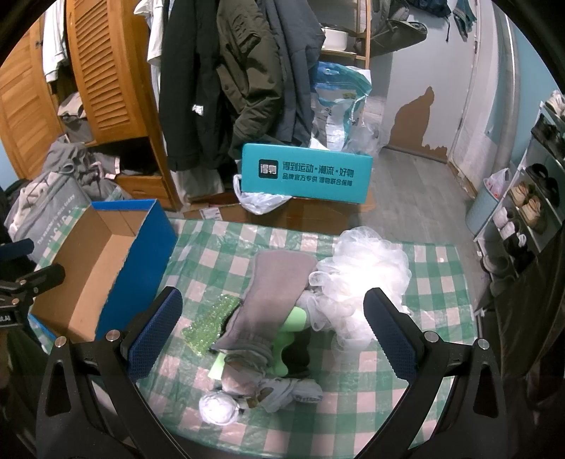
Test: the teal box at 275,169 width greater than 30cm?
No
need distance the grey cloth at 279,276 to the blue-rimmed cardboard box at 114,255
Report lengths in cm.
39.6cm
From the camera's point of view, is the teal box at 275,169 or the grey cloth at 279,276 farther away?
The teal box
